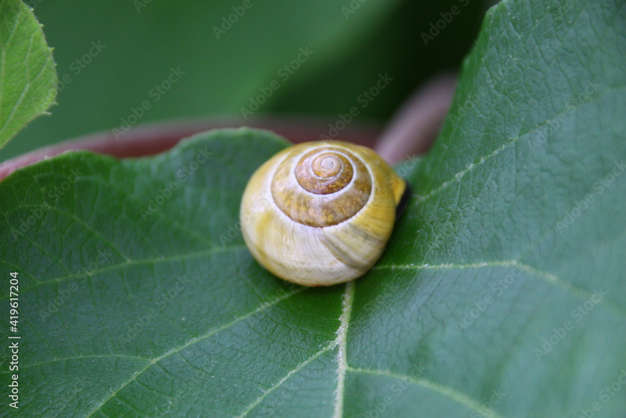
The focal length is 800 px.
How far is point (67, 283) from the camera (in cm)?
9.9
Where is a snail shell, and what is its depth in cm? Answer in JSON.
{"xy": [320, 212], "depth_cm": 10.0}
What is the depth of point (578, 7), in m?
0.088
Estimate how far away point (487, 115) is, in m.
0.094
